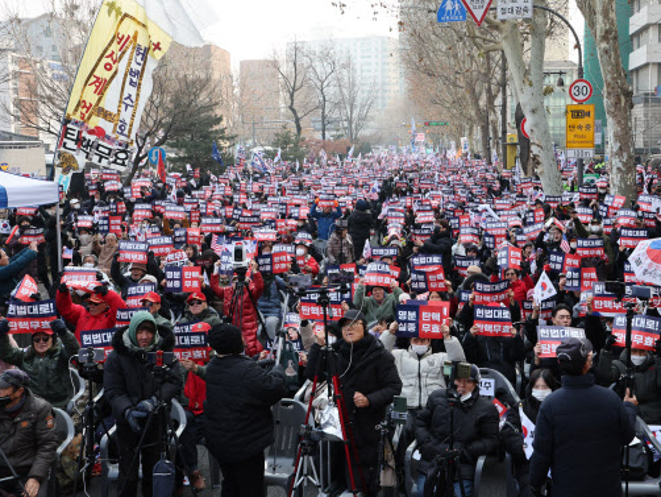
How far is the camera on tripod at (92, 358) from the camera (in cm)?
639.5
